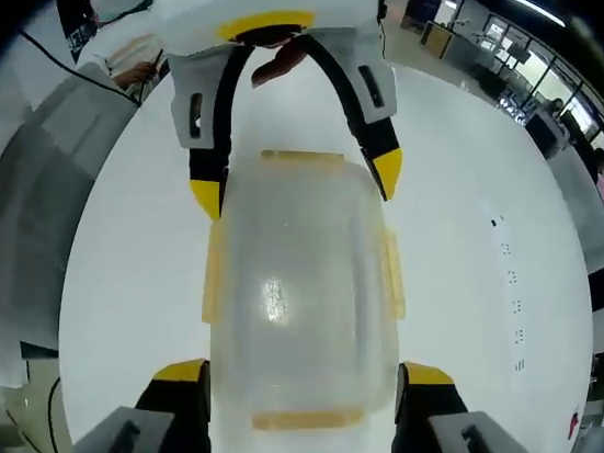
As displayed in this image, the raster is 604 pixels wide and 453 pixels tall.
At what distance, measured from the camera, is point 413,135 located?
1.036 ft

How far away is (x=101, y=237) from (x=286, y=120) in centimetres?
28.8

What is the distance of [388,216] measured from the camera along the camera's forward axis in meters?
0.239

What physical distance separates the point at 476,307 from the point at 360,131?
234mm

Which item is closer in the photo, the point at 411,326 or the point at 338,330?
the point at 338,330

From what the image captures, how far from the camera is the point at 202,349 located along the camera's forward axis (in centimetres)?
16.5

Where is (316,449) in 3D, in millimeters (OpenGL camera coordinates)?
(13, -186, -126)

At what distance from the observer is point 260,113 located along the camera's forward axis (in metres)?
0.305

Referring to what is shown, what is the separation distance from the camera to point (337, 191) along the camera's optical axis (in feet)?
0.666

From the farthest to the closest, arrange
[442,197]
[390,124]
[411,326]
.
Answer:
[442,197] > [411,326] > [390,124]

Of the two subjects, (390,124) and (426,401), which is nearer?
(426,401)

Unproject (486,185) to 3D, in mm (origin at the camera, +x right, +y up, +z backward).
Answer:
(305, 78, -291)

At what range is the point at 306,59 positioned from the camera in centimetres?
41.7

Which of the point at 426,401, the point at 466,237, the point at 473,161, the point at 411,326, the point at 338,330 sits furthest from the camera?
the point at 473,161

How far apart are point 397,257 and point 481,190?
222 millimetres

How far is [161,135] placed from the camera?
0.280 meters

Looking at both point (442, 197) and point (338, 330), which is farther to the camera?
point (442, 197)

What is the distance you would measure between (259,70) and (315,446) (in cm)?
29.6

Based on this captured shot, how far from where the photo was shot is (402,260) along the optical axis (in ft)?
0.713

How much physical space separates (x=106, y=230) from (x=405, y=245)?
1.132 ft

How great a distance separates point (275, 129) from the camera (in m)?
0.287

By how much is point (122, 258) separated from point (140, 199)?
2.97 inches

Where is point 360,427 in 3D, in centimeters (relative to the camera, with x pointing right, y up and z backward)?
(5.3, -17.4, -14.1)
